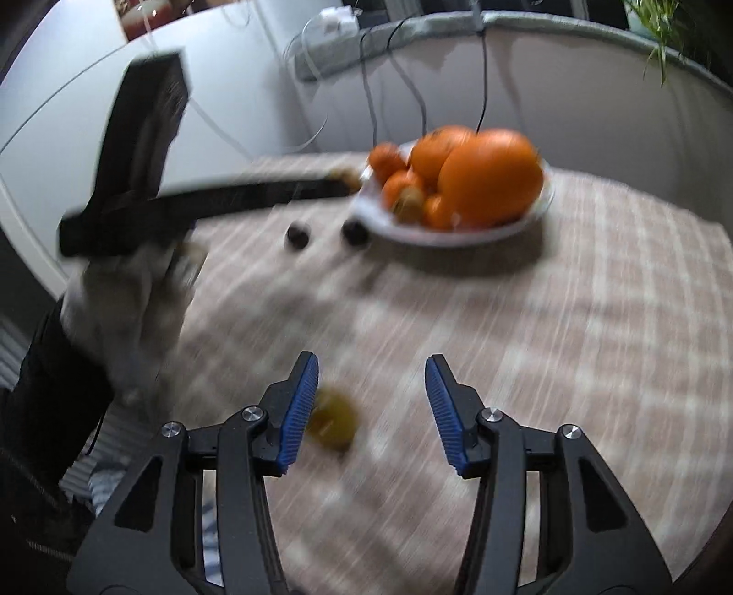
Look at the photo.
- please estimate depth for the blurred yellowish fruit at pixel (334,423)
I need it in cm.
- 12.4 cm
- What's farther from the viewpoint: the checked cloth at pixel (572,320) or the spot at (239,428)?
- the checked cloth at pixel (572,320)
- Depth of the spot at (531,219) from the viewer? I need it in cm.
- 16.1 cm
